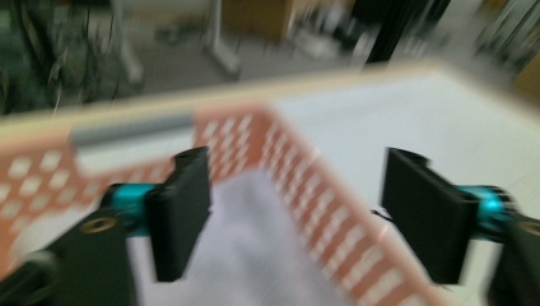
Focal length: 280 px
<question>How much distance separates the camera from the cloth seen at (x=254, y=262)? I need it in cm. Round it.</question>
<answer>Close to 23 cm.</answer>
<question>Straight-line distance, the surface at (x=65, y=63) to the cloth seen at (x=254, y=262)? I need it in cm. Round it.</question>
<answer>147 cm</answer>
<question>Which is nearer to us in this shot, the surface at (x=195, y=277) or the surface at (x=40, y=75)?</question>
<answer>That's the surface at (x=195, y=277).</answer>
